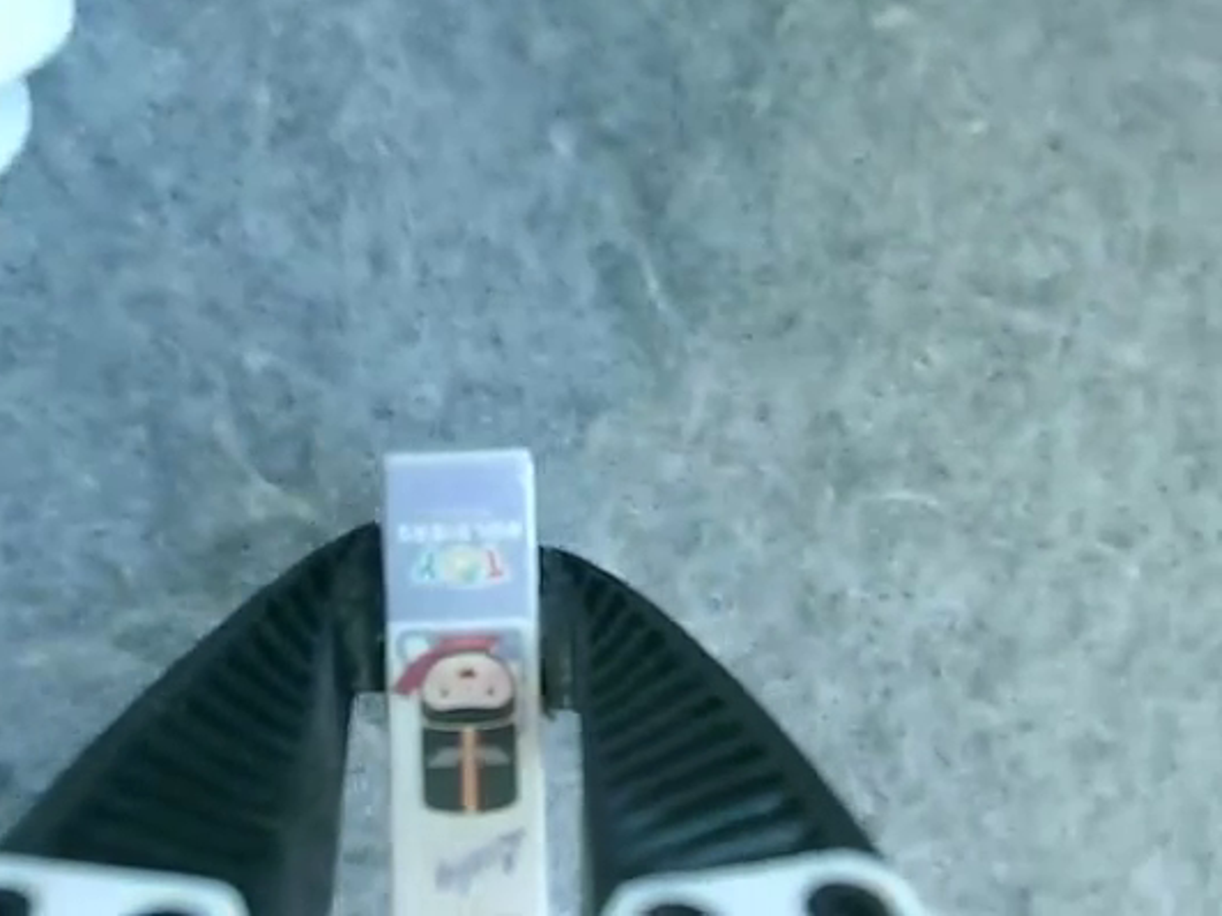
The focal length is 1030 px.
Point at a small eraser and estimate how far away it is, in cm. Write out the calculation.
Position in the image: (463, 565)
Edges: (390, 685), (539, 682)
Apparent size = √((539 - 390)² + (685 - 682)²) = 149 px
True size ≈ 1.6 cm
Depth = focal length · true size / apparent size = 1030 · 1.6 / 149 = 11.1 cm
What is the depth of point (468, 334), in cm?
13.7
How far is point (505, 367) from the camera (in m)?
0.139
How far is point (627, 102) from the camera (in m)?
0.136
